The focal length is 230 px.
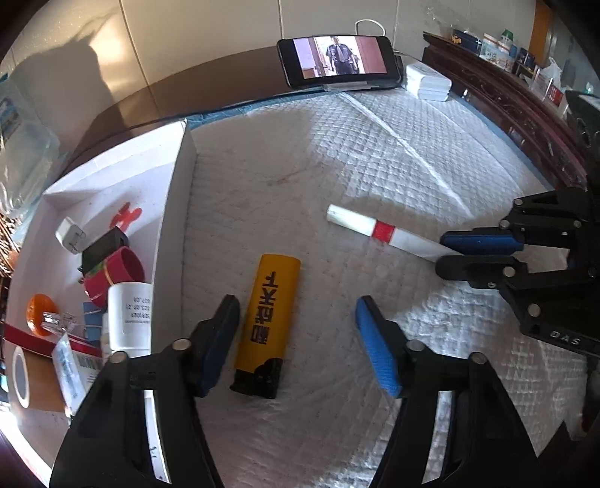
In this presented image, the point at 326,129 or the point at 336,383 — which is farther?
the point at 326,129

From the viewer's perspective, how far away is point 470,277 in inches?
4.02

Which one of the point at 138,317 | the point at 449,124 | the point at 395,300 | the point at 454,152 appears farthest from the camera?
the point at 449,124

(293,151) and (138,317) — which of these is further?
(293,151)

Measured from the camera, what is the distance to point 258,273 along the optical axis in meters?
0.122

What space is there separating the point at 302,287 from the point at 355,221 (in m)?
0.051

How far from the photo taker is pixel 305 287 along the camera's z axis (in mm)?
128

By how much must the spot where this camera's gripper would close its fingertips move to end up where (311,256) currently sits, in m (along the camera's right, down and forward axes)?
(0.009, -0.028, 0.007)

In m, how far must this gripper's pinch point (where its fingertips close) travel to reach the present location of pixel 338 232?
0.052

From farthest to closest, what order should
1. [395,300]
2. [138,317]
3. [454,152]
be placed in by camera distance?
[454,152] → [395,300] → [138,317]

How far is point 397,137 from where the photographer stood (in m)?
0.194

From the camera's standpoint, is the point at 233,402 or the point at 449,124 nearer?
the point at 233,402

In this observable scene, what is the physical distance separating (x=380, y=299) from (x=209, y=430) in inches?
4.79

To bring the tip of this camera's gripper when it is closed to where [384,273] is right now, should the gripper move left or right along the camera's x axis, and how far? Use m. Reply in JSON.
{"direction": "right", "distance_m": 0.052}

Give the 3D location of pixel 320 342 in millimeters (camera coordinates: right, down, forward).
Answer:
(12, 50, 112)

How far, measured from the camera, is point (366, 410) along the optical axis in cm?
9.2

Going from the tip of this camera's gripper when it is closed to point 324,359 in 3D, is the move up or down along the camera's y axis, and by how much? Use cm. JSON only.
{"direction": "down", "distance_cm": 2.3}

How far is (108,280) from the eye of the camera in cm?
10.5

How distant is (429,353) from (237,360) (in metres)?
0.086

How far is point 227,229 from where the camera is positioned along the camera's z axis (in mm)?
150

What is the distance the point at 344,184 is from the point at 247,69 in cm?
34.3

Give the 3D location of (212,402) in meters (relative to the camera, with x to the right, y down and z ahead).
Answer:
(-0.045, 0.084, 0.097)

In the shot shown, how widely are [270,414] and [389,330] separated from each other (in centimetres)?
7.3

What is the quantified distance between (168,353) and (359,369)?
90 mm

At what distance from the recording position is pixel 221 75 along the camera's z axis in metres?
0.323

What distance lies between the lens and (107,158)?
16.6 cm

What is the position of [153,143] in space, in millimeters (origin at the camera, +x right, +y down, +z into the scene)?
(-135, -96, 172)
